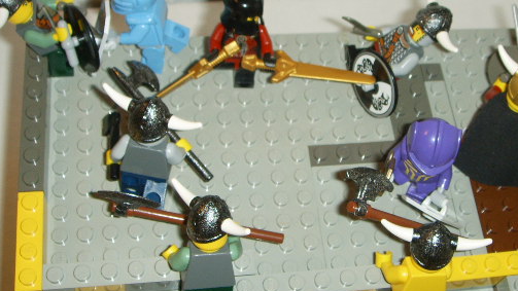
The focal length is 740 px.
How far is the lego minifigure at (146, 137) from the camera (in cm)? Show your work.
Edges: (154, 95), (154, 207)
Real size ≈ 3.5 cm
Size in the image = 207 - 95 = 112 px
Distance from the camera = focal length * real size / size in the image = 740 * 3.5 / 112 = 23.1 cm
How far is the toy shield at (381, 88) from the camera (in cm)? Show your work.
Edges: (367, 49), (381, 118)
Real size ≈ 2.4 cm
Size in the image = sqrt((381 - 367)^2 + (118 - 49)^2) = 70 px
Distance from the camera = focal length * real size / size in the image = 740 * 2.4 / 70 = 25.4 cm
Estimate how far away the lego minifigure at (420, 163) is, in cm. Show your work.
Edges: (442, 119), (423, 214)
Real size ≈ 3.1 cm
Size in the image = sqrt((442 - 423)^2 + (214 - 119)^2) = 97 px
Distance from the camera = focal length * real size / size in the image = 740 * 3.1 / 97 = 23.6 cm
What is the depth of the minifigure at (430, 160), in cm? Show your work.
Edges: (421, 119), (421, 202)
Real size ≈ 2.7 cm
Size in the image = 202 - 119 = 83 px
Distance from the camera = focal length * real size / size in the image = 740 * 2.7 / 83 = 24.1 cm
